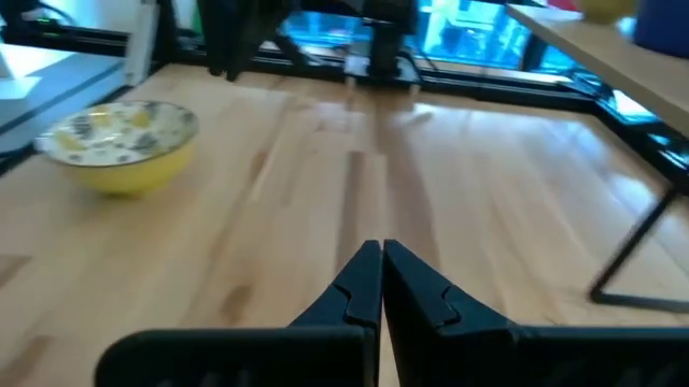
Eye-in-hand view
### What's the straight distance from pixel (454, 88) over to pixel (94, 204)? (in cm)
52.1 cm

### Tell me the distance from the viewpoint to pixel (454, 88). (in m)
0.584 m

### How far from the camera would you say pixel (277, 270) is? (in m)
0.269 m

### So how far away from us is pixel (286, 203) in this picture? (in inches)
13.1 in

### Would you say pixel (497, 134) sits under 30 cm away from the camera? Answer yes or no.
no

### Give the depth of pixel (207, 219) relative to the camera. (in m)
0.305 m

